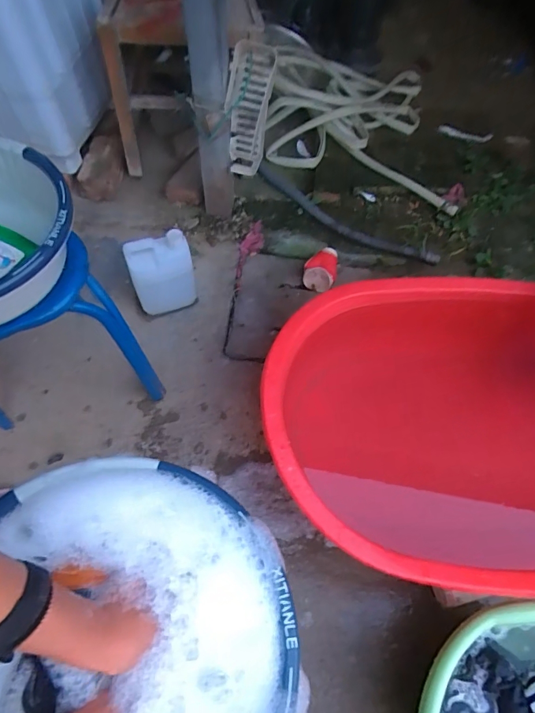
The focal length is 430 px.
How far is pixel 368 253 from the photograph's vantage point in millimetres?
1334

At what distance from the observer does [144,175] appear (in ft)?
4.80

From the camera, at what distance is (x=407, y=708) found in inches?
32.97

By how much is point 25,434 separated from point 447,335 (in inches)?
41.37

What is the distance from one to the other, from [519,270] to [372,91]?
0.86 m

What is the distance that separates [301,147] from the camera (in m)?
1.45

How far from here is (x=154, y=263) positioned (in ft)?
3.41

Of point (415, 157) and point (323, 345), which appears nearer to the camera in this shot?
point (323, 345)

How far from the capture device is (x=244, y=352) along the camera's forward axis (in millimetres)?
1178

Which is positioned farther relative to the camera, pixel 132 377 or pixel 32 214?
pixel 132 377

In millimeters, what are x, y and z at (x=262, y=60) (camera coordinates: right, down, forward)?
(-13, -706, 1015)

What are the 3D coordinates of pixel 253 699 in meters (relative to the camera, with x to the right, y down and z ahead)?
(-0.012, 0.294, 0.366)

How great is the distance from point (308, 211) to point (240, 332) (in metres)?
0.46

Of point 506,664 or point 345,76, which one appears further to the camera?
point 345,76

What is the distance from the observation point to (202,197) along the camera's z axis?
50.60 inches

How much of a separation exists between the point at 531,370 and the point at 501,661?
0.61 m

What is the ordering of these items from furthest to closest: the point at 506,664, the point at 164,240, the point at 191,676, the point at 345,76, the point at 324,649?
1. the point at 345,76
2. the point at 164,240
3. the point at 324,649
4. the point at 506,664
5. the point at 191,676

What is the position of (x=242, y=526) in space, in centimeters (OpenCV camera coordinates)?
(-2.6, 17.2, 43.2)

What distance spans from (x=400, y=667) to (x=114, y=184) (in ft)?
4.81

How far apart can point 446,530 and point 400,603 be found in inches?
7.44

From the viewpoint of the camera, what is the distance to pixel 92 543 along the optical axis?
0.42m

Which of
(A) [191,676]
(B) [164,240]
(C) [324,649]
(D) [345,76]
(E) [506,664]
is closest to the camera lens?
(A) [191,676]

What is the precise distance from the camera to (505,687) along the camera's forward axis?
698mm
